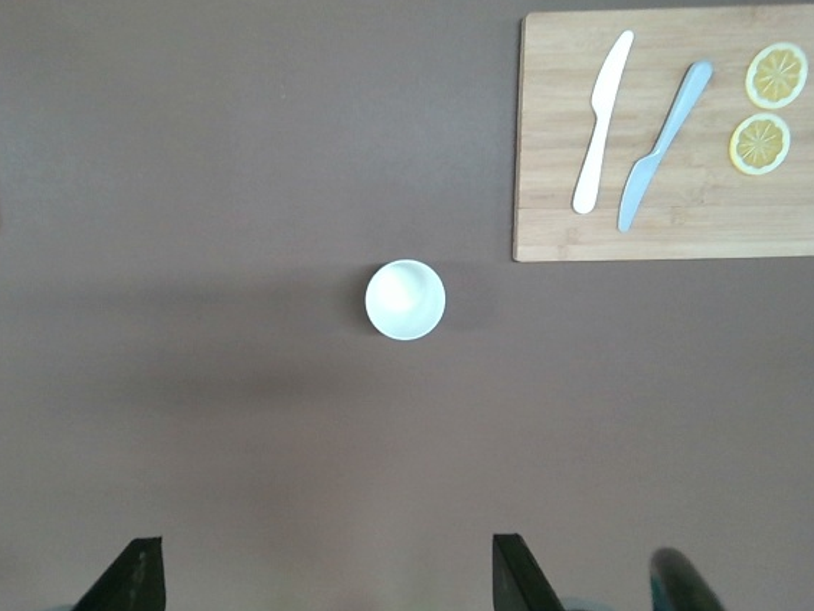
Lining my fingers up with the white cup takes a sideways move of 2 inches to the right.
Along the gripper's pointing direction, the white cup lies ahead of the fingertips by 17 inches.
